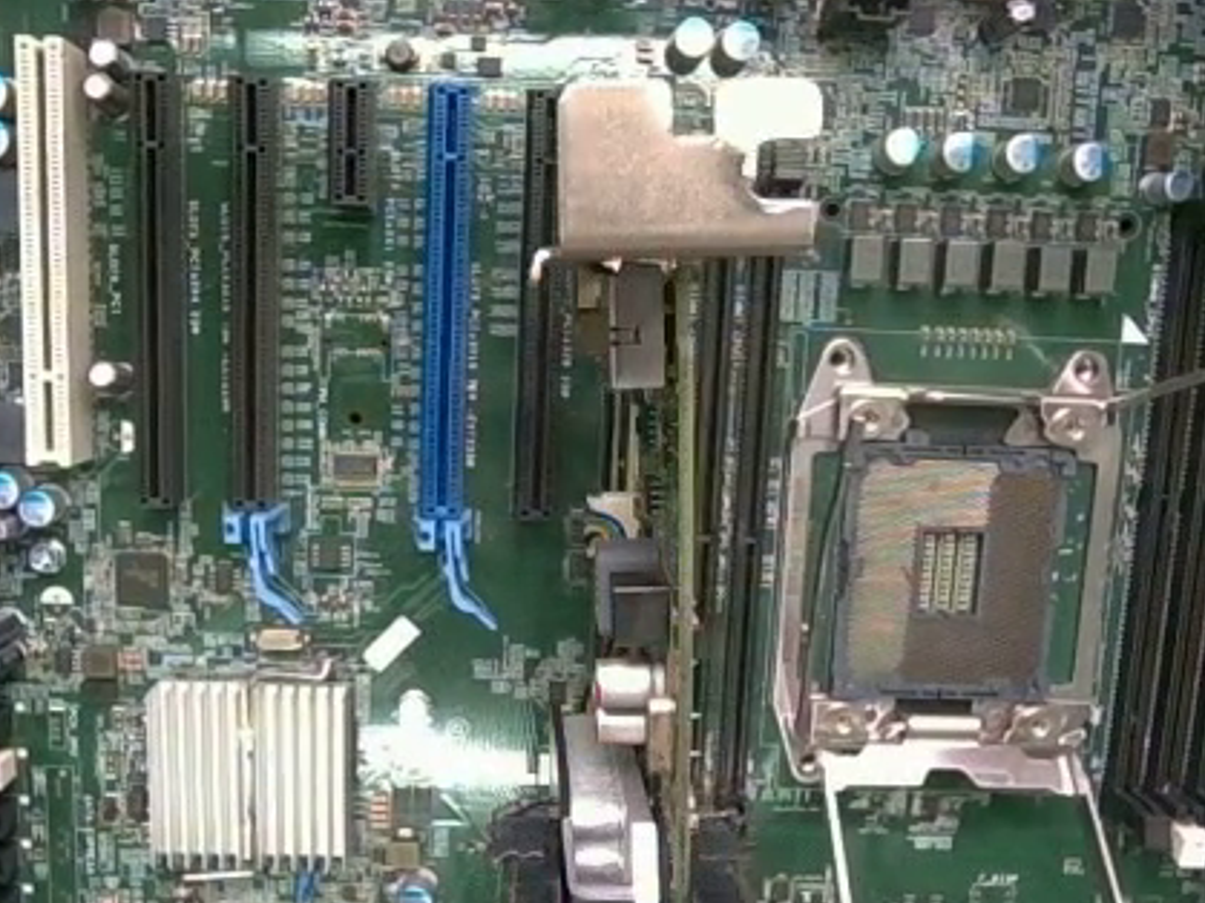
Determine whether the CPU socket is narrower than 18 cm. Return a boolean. true
